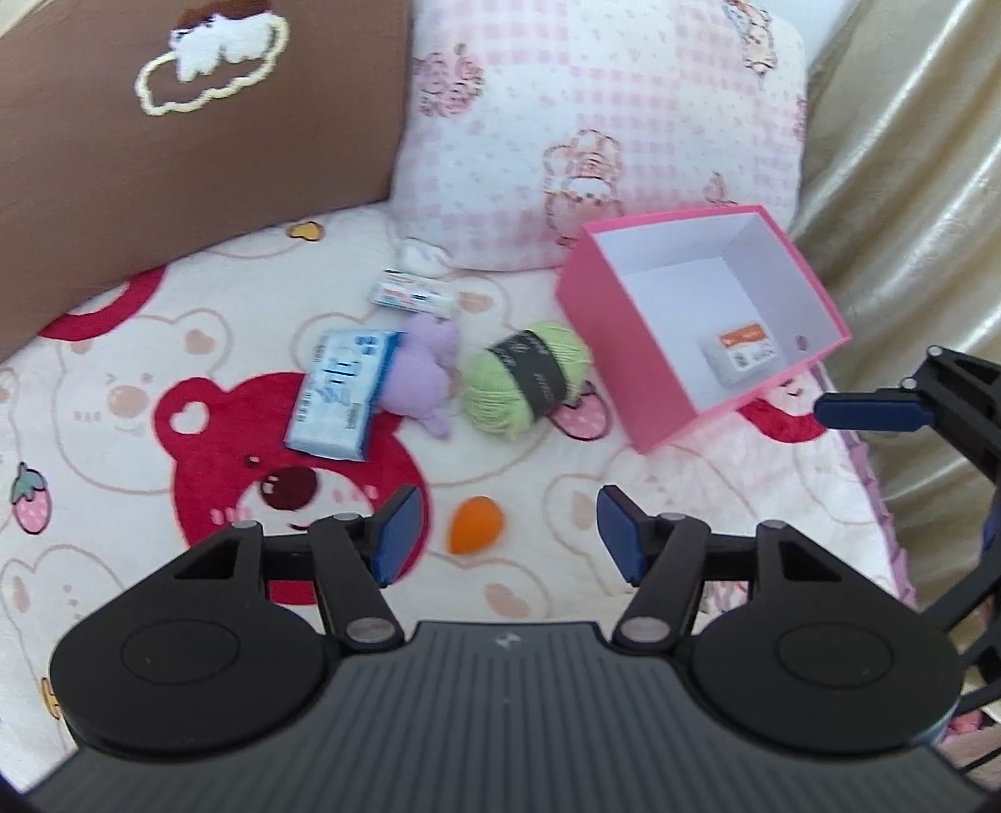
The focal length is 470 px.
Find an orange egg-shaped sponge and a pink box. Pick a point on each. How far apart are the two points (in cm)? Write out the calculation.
Orange egg-shaped sponge: at (477, 523), depth ≈ 35.8 cm
Pink box: at (648, 289), depth ≈ 53.3 cm
Difference across the image ≈ 29.5 cm
Depth difference = 53.3 − 35.8 = 17.5 cm
Straight-line distance = √(difference across the image² + depth difference²) = √(29.5² + 17.5²) = 34.3 cm
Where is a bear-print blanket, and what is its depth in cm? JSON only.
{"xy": [144, 419], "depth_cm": 34.4}
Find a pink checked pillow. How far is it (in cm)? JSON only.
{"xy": [550, 114], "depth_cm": 42.2}
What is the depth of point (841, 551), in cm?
42.8
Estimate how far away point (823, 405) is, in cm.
17.5
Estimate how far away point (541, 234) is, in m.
0.48
